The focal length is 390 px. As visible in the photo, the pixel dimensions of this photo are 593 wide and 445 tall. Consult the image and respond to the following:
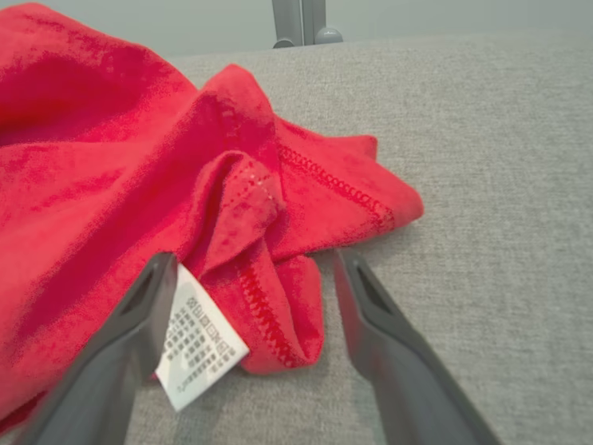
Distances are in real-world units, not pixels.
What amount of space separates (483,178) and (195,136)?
0.115m

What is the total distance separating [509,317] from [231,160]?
0.097 metres

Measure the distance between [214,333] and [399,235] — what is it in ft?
0.259

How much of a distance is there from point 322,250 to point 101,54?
0.471 feet

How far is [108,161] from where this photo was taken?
0.516ft

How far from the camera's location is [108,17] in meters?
0.560

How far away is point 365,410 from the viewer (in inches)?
4.37

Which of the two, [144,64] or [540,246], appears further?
[144,64]

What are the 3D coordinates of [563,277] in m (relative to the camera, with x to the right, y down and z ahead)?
(0.085, 0.018, 0.137)

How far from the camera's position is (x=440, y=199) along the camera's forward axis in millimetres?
162

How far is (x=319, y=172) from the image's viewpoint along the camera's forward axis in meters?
0.134

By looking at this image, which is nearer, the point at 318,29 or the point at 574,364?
the point at 574,364

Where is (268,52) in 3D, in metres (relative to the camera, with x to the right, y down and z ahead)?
(-0.022, -0.129, 0.301)

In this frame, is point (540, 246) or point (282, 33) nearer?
point (540, 246)

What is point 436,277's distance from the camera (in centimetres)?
13.8

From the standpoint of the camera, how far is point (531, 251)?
0.144m

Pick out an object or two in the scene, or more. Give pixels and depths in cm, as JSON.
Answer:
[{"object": "red hem", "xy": [281, 304], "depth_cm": 10.8}, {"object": "white care label", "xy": [197, 341], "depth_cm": 10.5}]

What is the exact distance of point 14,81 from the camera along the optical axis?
0.158 m
